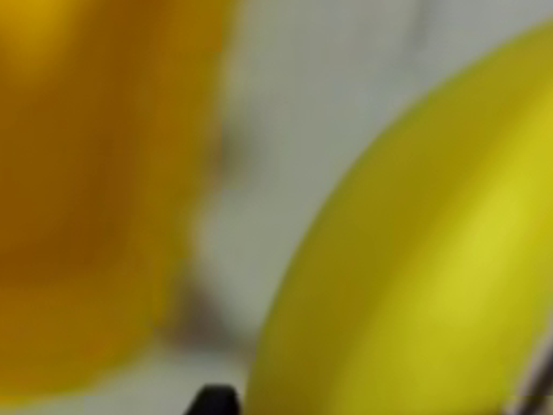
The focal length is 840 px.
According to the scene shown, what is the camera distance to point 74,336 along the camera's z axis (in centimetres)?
25.4

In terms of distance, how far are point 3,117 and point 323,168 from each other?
135mm

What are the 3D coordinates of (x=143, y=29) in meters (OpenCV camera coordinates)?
(-0.055, -0.073, 0.333)

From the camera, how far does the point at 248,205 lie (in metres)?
0.343

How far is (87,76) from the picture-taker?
0.333 m

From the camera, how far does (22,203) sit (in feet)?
1.091

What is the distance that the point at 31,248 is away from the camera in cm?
33.2

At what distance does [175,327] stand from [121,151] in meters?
0.076

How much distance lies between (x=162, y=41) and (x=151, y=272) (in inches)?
5.15

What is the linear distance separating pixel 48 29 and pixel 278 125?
10.5cm

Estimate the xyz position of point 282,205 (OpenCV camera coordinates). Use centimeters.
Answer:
(0.3, -0.1, 34.4)

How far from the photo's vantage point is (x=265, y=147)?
1.125 feet

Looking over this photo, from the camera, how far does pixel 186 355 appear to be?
34.4cm

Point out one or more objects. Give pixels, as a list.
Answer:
- banana (431, 319)

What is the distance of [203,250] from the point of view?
34.3cm
